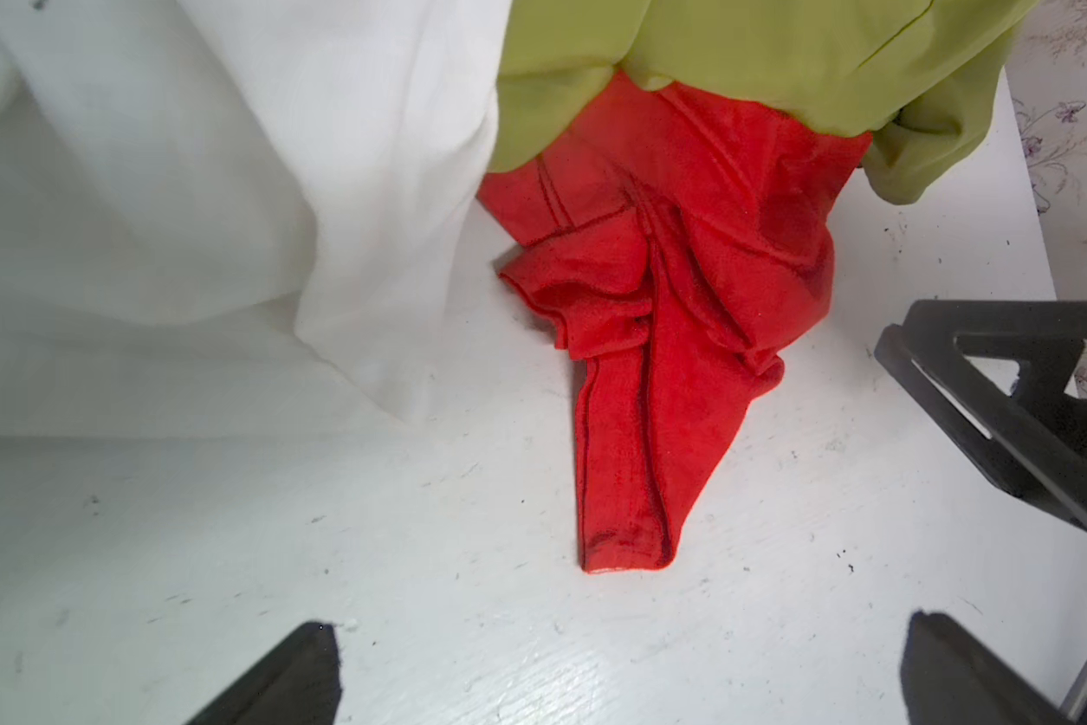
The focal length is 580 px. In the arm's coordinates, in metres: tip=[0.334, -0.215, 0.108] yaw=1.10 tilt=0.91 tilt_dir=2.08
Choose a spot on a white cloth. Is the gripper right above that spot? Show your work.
White cloth: at (155, 27)
Where the gripper would land: (421, 574)
Offset right in the picture ≈ -0.076 m
Offset up in the picture ≈ 0.101 m
Picture right, in the arm's axes = (cos(yaw), sin(yaw)) = (cos(1.10), sin(1.10)) = (0.454, 0.891)
Picture up, in the arm's axes = (-sin(yaw), cos(yaw)) = (-0.891, 0.454)
Move = offset right × picture right + offset up × picture up = -0.076 × (0.454, 0.891) + 0.101 × (-0.891, 0.454) = (-0.124, -0.022) m
Target = tip + move = (0.334, -0.215) + (-0.124, -0.022) = (0.210, -0.237) m
Distance to move = √((-0.124)² + (-0.022)²) = 0.126 m
Lined up (within 0.02 m)? 0.126 ≥ 0.02, so no
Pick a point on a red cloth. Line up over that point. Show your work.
Red cloth: at (669, 207)
Where the gripper would land: (421, 574)
Offset right in the picture ≈ 0.076 m
Offset up in the picture ≈ 0.120 m
Picture right, in the arm's axes = (cos(yaw), sin(yaw)) = (cos(1.10), sin(1.10)) = (0.454, 0.891)
Picture up, in the arm's axes = (-sin(yaw), cos(yaw)) = (-0.891, 0.454)
Move = offset right × picture right + offset up × picture up = 0.076 × (0.454, 0.891) + 0.120 × (-0.891, 0.454) = (-0.072, 0.122) m
Target = tip + move = (0.334, -0.215) + (-0.072, 0.122) = (0.262, -0.093) m
Distance to move = √((-0.072)² + 0.122²) = 0.142 m
Lined up before moving (within 0.02 m)? 0.142 ≥ 0.02, so no
